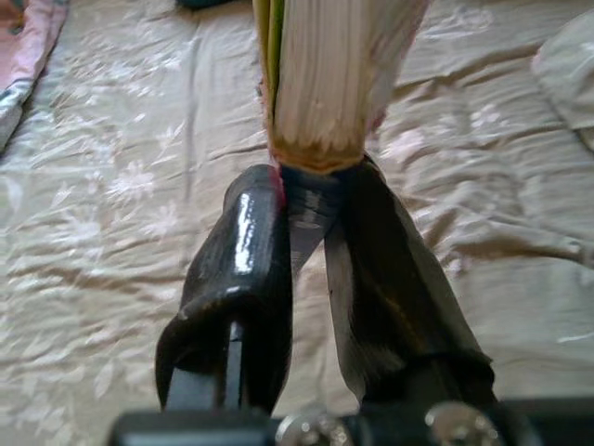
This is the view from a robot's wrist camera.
Input: Please identify which of the spot at (x=134, y=87) and the spot at (x=103, y=153) is nearest the camera.
Output: The spot at (x=103, y=153)
Input: What is the distance between the camera and the spot at (x=490, y=66)? Report lengths in cm. A rough figure will do.
Output: 58cm
Input: Estimate the distance that separates the spot at (x=157, y=156) and the spot at (x=427, y=100). Report lengths in cm. A rough figure will do.
Output: 43cm
